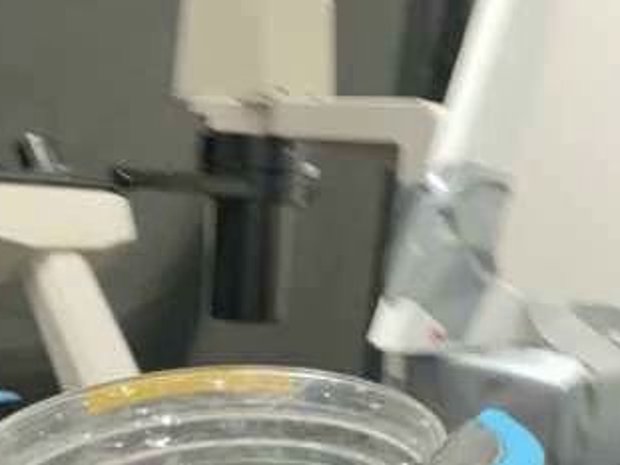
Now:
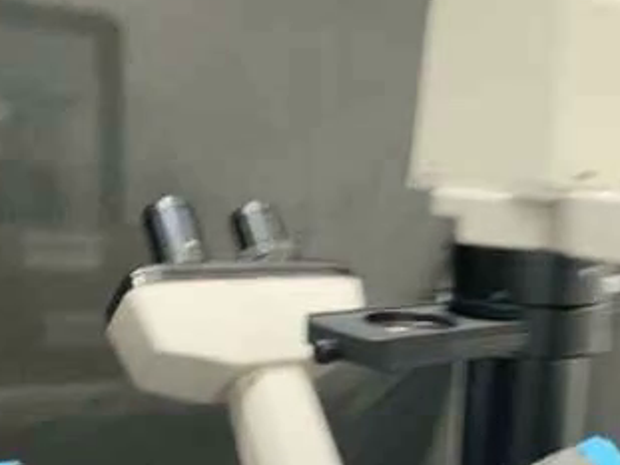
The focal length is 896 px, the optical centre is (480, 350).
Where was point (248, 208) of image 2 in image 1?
[30, 140]
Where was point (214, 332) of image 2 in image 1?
[13, 222]
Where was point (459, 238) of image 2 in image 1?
[208, 127]
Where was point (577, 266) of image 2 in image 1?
[282, 145]
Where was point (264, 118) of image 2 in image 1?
[31, 78]
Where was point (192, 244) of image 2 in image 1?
out of view
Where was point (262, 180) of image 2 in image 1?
[29, 129]
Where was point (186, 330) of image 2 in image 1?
out of view
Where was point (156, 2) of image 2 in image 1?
out of view
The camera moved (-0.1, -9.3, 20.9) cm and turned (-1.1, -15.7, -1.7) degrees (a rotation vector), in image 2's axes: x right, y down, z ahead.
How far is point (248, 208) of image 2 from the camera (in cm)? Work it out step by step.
In image 1: (30, 140)
Lens distortion: small
Corrected for the turn = (30, 140) rotated by (1.1, 15.7, 1.7) degrees = (311, 133)
Disparity in y = 133 - 208 = -75 px
Pixels from centre = 133 - 350 = -217 px
Depth = (focal length · move down - pixels from centre · move ahead) / disparity = (896 · (-9.3) - (-217) · 20.9) / (-75) = (-8332.8 - (-4535.3)) / (-75) = -3797.5 / (-75) = 50.6 cm
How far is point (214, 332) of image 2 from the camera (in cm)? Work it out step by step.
In image 1: (13, 222)
Lens distortion: small
Corrected for the turn = (13, 222) rotated by (1.1, 15.7, 1.7) degrees = (295, 208)
Disparity in y = 208 - 332 = -124 px
Pixels from centre = 208 - 350 = -142 px
Depth = (focal length · move down - pixels from centre · move ahead) / disparity = (896 · (-9.3) - (-142) · 20.9) / (-124) = (-8332.8 - (-2967.8)) / (-124) = -5365 / (-124) = 43.3 cm
